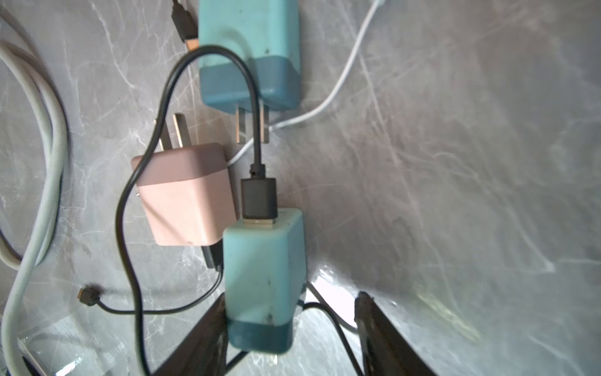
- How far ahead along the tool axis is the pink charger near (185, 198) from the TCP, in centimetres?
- 2.2 cm
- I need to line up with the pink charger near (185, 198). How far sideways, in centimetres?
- 5.1 cm to the left
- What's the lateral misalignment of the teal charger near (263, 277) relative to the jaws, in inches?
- 0.5 in to the left
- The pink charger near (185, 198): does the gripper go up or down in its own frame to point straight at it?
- up
